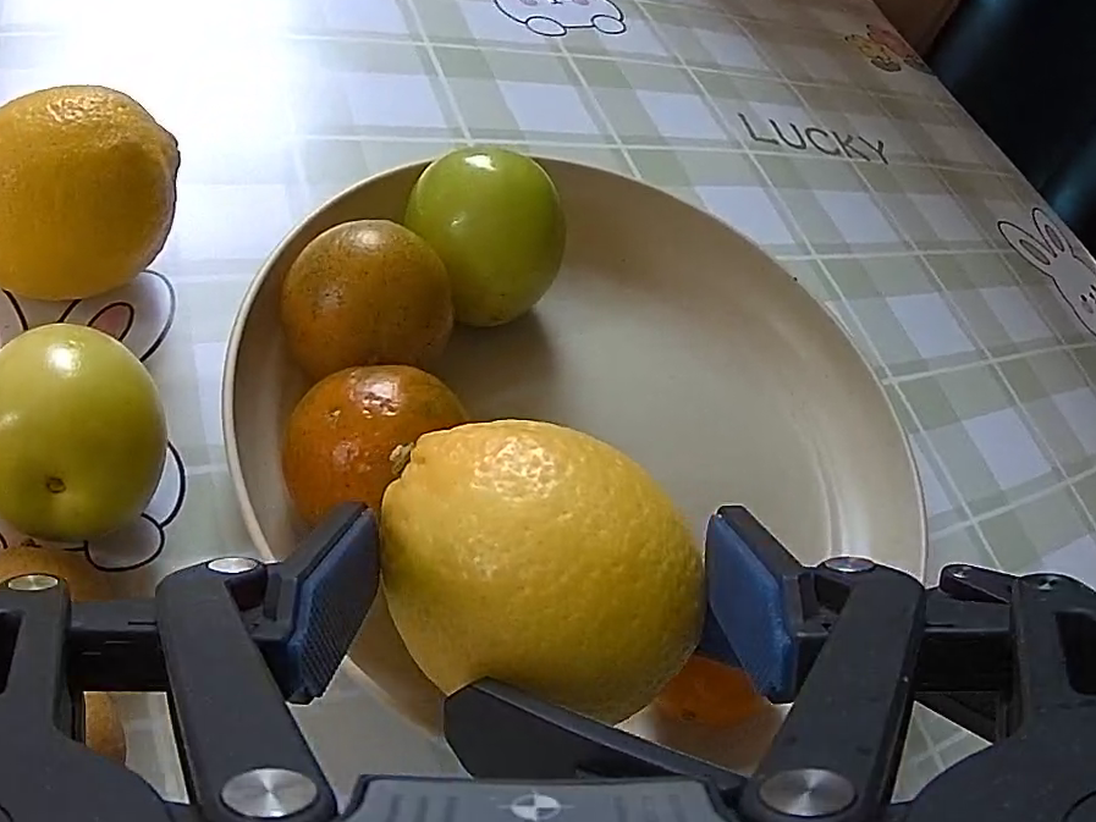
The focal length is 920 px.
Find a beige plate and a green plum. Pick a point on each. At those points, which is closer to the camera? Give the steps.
Beige plate: at (739, 364), depth ≈ 28.3 cm
Green plum: at (486, 235), depth ≈ 23.6 cm
Depths: 23.6 < 28.3
Closer: green plum
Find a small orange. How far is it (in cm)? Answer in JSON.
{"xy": [709, 691], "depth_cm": 18.7}
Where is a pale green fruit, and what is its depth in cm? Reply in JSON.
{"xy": [65, 435], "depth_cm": 15.9}
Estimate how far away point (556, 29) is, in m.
0.40
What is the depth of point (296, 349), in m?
0.21
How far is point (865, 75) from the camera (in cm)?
49.1
